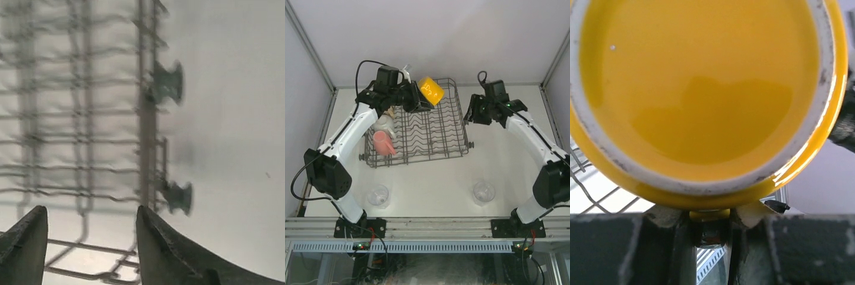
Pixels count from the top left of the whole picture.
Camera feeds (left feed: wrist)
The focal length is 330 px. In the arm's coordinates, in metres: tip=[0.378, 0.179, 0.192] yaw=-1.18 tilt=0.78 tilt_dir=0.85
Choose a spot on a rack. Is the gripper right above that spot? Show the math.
Rack: at (77, 121)
Going straight down, the gripper lands at: (170, 150)
Offset right in the picture ≈ -0.101 m
Offset up in the picture ≈ 0.025 m
Picture right, in the arm's axes = (cos(yaw), sin(yaw)) = (cos(-1.18), sin(-1.18)) = (0.381, -0.925)
Picture up, in the arm's axes = (-sin(yaw), cos(yaw)) = (0.925, 0.381)
Move = offset right × picture right + offset up × picture up = -0.101 × (0.381, -0.925) + 0.025 × (0.925, 0.381) = (-0.015, 0.103) m
Goal = tip + move = (0.378, 0.179) + (-0.015, 0.103) = (0.363, 0.282) m
Distance to move = √((-0.015)² + 0.103²) = 0.104 m
Lined up (within 0.02 m)? 0.104 ≥ 0.02, so no
